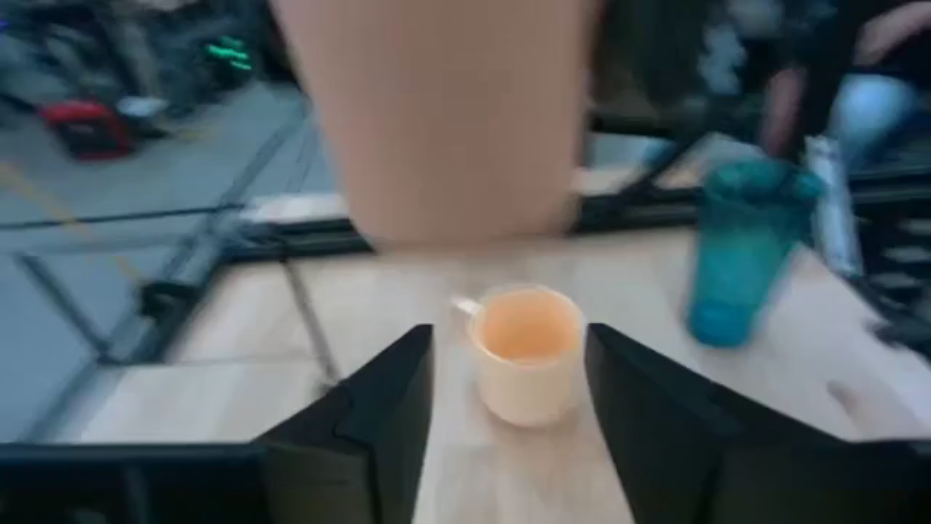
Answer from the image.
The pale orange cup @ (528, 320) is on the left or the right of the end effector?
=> right
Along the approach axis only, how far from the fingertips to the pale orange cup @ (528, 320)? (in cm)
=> about 26.0 cm
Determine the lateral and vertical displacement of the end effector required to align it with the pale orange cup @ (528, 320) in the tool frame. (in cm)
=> 3.9 cm right, 12.3 cm down
